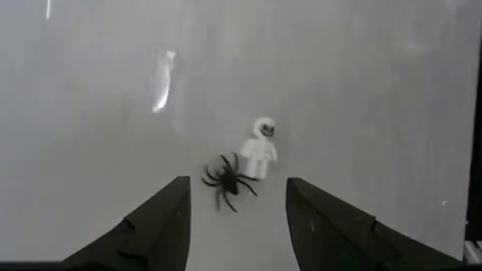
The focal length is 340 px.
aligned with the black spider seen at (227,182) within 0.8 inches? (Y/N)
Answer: N
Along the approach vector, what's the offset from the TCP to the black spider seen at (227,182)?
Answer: around 3.1 inches
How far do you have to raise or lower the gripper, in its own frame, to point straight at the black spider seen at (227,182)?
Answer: down by 1.5 inches
